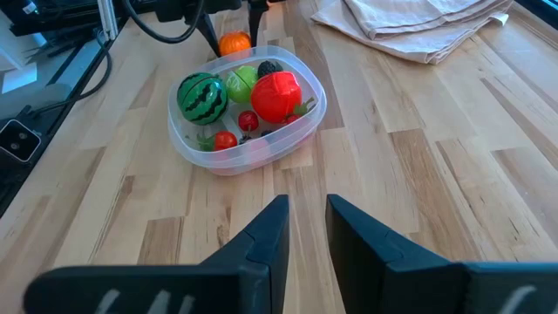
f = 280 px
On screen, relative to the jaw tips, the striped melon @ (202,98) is higher.
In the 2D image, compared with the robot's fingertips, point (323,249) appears lower.
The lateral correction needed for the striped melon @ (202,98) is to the left.
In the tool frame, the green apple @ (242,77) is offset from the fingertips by 59 mm left, 30 mm up and 233 mm forward.
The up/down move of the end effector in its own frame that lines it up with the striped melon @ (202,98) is 10 mm up.
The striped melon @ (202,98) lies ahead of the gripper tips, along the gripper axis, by 206 mm.
